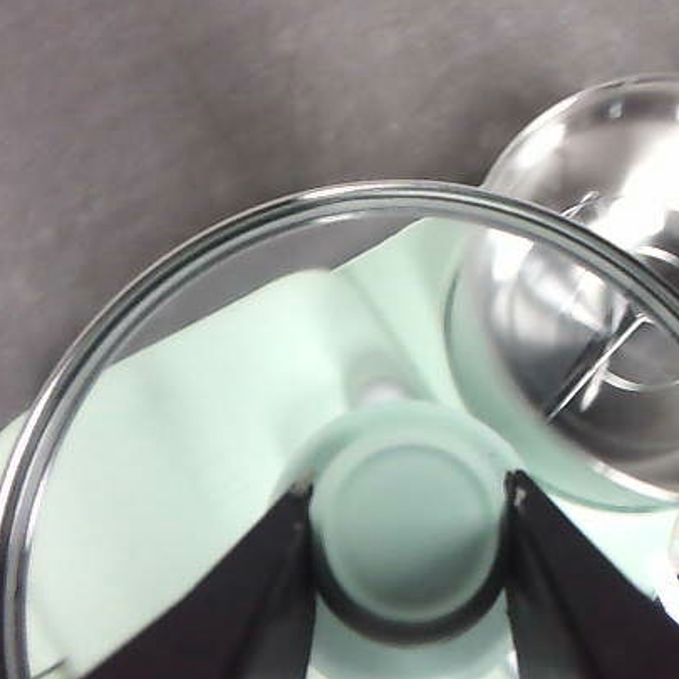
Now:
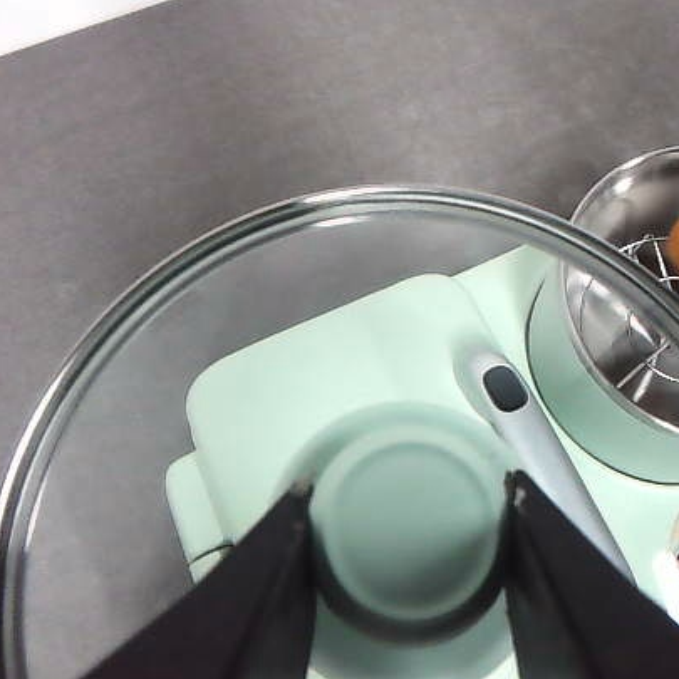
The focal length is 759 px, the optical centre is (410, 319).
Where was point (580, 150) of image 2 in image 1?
[503, 76]
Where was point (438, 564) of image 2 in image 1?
moved
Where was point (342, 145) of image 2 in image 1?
[199, 94]
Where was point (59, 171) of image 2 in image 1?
out of view
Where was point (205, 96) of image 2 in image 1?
[13, 43]
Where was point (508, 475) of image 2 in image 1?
on the gripper
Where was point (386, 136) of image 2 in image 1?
[255, 78]
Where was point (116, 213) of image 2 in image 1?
out of view
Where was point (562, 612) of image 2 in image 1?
on the gripper
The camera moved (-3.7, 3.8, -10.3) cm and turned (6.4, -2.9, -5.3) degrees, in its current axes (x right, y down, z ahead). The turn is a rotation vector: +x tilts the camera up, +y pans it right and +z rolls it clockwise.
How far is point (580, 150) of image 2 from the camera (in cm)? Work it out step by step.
In image 1: (503, 76)
Lens distortion: small
Corrected for the turn = (503, 76) rotated by (-6.4, 2.9, 5.3) degrees = (557, 176)
Parallax in y = 176 − 150 = 26 px
Pixels from centre = 176 − 319 = -143 px
Depth = (focal length × move down − pixels from centre × move ahead) ÷ parallax = (759 × 3.8 − (-143) × (-10.3)) ÷ 26 = (2884.2 − 1472.9) ÷ 26 = 1411.3 ÷ 26 = 54.3 cm
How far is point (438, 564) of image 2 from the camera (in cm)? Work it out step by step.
In image 1: it moved, so can't triangulate
Depth by eye ≈ 10.5 cm
